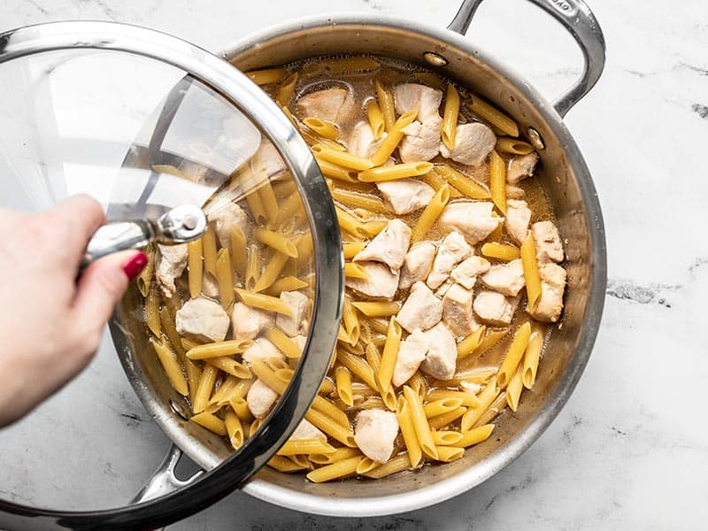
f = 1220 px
Query: Estimate the true distance between the penne pasta seen at <531, 272> and the chicken chunk seen at <550, 293>. Reply in plain English.
Result: Around 18 millimetres.
Query: What is the longest dimension of the penne pasta seen at <531, 272>? Reply in plain English.
Result: Maybe 46 millimetres.
Query: real length of the chicken chunk seen at <550, 293>? Reply in plain English.
Result: Roughly 34 millimetres at its longest.
Query: From this vantage point, how far off is the chicken chunk seen at <550, 293>? Reply in plain English.
Result: 702 millimetres from the camera.
